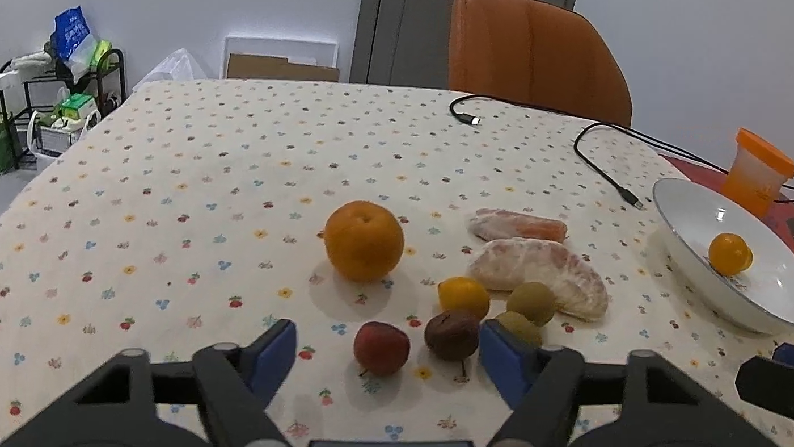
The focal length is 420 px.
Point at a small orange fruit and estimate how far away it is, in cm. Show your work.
Pixel: (364, 238)
Edges: (334, 212), (391, 269)
Size in pixels = sqrt((391 - 334)^2 + (269 - 212)^2) = 81 px
True size: about 4.2 cm
Distance from the camera = focal length * true size / size in pixels = 420 * 4.2 / 81 = 21.8 cm
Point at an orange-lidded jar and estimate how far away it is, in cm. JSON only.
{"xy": [749, 189], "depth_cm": 39.6}
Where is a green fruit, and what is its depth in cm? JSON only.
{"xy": [531, 300], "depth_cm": 20.7}
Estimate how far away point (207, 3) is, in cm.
138.7
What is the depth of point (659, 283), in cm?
26.7
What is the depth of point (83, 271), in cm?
18.8
